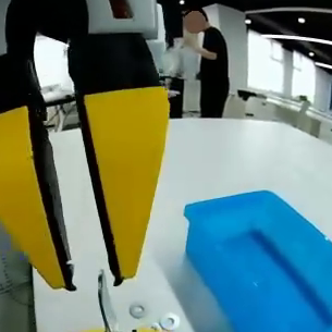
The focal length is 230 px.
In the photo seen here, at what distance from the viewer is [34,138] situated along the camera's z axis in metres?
0.048

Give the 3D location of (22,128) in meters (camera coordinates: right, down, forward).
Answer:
(-0.032, -0.010, 0.045)

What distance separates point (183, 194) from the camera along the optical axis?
1.121 ft

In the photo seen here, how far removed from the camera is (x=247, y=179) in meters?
0.413

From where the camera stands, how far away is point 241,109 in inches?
145.53

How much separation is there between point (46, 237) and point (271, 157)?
59.6 cm

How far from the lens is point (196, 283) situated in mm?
189

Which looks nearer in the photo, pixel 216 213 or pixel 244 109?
pixel 216 213

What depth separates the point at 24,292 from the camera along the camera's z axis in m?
0.168

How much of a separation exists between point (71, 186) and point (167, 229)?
0.589ft

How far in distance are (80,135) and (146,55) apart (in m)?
0.637

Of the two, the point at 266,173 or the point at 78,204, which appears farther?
the point at 266,173

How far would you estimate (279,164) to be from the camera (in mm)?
509

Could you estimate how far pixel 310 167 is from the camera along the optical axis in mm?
534

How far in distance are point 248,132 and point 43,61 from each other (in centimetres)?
399.1

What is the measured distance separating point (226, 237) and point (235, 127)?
0.657 meters

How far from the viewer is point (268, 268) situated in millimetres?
206

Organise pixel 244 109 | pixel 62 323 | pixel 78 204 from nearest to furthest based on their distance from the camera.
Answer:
pixel 62 323
pixel 78 204
pixel 244 109

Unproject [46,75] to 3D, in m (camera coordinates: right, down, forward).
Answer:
(-2.006, -1.748, 3.528)

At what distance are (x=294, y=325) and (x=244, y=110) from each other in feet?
12.542

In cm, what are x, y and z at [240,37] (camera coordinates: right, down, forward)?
(145.8, -241.8, 363.9)

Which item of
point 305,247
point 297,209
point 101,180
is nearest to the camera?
point 101,180

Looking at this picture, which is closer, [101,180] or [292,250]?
[101,180]
